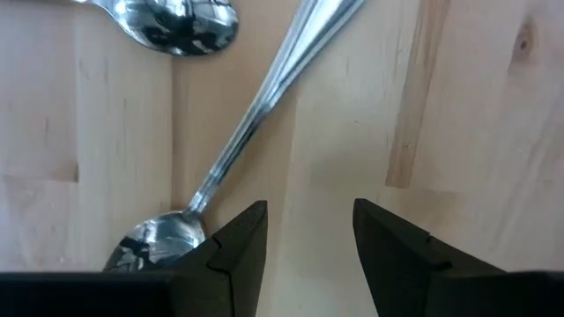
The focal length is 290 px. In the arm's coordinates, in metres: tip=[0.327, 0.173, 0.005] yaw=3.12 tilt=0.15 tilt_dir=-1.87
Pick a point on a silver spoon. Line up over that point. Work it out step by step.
Silver spoon: at (169, 234)
Spot straight below the gripper: (305, 195)
Error right in the image ≈ -0.058 m
Error up in the image ≈ -0.012 m
Image right, in the arm's axes = (cos(yaw), sin(yaw)) = (cos(3.12), sin(3.12)) = (-1.000, 0.022)
Image up, in the arm's axes = (-sin(yaw), cos(yaw)) = (-0.022, -1.000)
Move = error right * image right + error up * image up = -0.058 * (-1.000, 0.022) + (-0.012) * (-0.022, -1.000) = (0.058, 0.011) m
New position = tip + move = (0.327, 0.173) + (0.058, 0.011) = (0.385, 0.184) m
Distance to move = sqrt(0.058^2 + 0.011^2) = 0.059 m
Lined up to begin with (within 0.02 m)? 0.059 >= 0.02, so no
